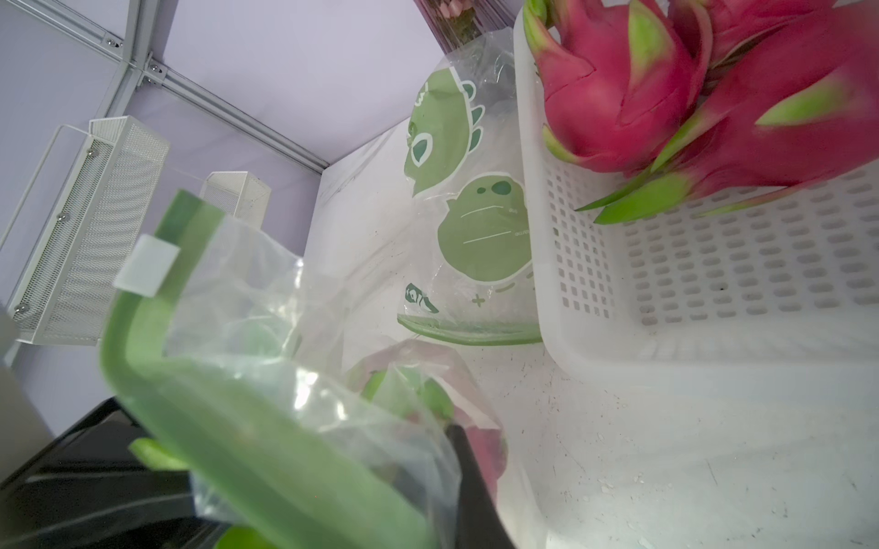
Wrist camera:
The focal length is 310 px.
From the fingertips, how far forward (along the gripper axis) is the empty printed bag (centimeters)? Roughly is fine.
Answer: approx. 22 centimetres
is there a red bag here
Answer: no
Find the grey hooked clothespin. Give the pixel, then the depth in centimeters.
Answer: not in view
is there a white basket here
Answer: yes
